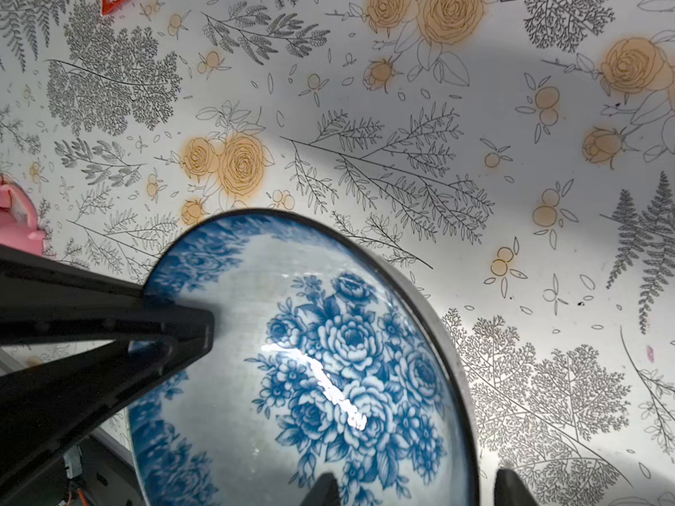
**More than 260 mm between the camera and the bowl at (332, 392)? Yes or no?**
No.

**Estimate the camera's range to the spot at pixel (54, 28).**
402 mm.

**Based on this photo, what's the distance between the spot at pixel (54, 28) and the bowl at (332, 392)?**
420 mm.

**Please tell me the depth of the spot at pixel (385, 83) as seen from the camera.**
250 mm.

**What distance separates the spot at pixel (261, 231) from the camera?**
121 mm.

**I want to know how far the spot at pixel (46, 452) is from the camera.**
115 mm.

